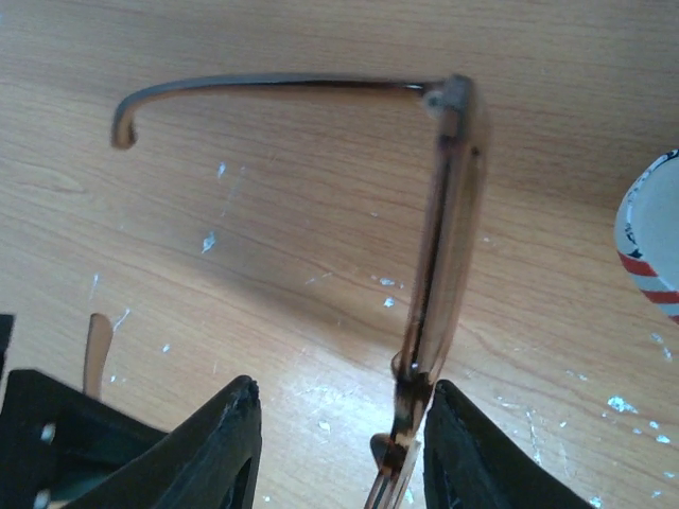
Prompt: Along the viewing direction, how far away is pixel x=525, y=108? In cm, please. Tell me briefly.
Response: Looking through the camera, pixel x=525, y=108 is about 15.1 centimetres away.

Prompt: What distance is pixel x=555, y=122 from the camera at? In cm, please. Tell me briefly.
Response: By my estimate, pixel x=555, y=122 is 14.8 centimetres from the camera.

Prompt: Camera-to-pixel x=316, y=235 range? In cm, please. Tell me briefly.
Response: The camera sees pixel x=316, y=235 at a depth of 19.2 centimetres.

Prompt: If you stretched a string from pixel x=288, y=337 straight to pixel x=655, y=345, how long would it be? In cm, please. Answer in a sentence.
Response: Taking depth into account, pixel x=288, y=337 and pixel x=655, y=345 are 14.8 centimetres apart.

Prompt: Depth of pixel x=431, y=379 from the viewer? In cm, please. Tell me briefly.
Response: Pixel x=431, y=379 lies at roughly 17.7 centimetres from the camera.

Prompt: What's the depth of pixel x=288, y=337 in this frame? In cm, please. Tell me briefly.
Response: Pixel x=288, y=337 sits 20.4 centimetres from the camera.

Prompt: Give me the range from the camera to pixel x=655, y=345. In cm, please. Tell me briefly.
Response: From the lens, pixel x=655, y=345 is about 14.3 centimetres away.

